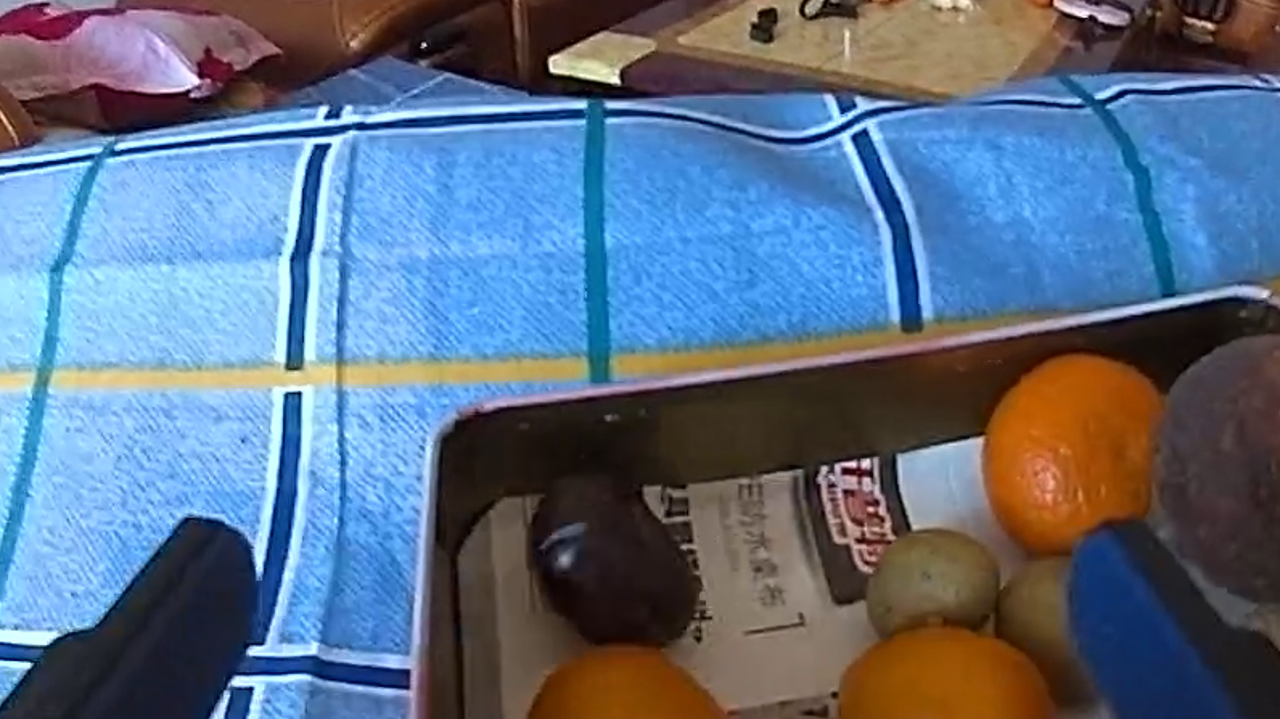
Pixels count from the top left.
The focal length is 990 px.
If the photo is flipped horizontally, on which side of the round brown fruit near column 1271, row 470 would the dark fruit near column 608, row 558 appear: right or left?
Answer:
right
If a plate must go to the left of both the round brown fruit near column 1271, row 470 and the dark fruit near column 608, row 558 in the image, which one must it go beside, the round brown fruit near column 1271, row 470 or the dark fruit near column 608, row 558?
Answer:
the dark fruit
